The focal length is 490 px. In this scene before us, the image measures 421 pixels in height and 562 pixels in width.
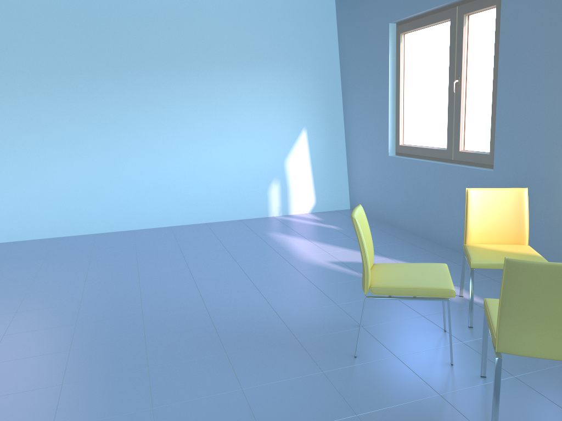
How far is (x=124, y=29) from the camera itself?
16.5 ft

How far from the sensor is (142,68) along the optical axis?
511 cm

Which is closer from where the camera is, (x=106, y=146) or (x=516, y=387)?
(x=516, y=387)

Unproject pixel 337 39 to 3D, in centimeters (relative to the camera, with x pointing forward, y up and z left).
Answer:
(574, 202, -67)

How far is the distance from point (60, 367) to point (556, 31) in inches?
131

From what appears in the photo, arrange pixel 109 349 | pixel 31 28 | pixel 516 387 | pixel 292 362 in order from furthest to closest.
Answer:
pixel 31 28, pixel 109 349, pixel 292 362, pixel 516 387

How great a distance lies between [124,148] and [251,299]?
2.70 meters

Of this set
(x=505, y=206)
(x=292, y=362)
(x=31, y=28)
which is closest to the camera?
(x=292, y=362)

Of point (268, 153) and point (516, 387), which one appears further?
point (268, 153)

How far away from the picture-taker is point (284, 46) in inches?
219

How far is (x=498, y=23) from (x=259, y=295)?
98.9 inches

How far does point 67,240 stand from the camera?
4936 mm

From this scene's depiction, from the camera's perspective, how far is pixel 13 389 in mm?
2244

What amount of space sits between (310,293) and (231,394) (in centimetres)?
123

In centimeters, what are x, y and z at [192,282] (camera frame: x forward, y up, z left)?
(358, -53, 65)

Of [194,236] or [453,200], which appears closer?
[453,200]

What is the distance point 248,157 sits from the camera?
5494mm

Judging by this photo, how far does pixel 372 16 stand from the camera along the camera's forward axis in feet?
16.2

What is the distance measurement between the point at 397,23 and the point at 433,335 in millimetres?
3219

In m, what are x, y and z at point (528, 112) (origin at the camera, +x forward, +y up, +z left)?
(3.16, 0.64, -1.61)

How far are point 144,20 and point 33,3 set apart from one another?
105 centimetres

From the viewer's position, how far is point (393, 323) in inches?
109

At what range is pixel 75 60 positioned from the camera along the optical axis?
4.91 meters
